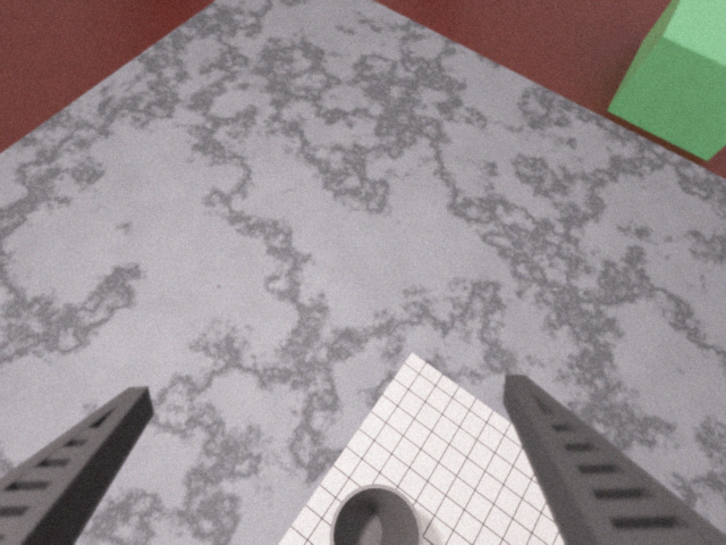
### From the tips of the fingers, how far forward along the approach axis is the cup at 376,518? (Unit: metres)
0.254 metres

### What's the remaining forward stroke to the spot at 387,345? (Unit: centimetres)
38.5 centimetres

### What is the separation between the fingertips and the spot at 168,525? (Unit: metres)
0.419 metres

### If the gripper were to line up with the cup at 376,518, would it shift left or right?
right

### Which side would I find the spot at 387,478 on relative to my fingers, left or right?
right

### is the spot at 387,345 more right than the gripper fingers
yes

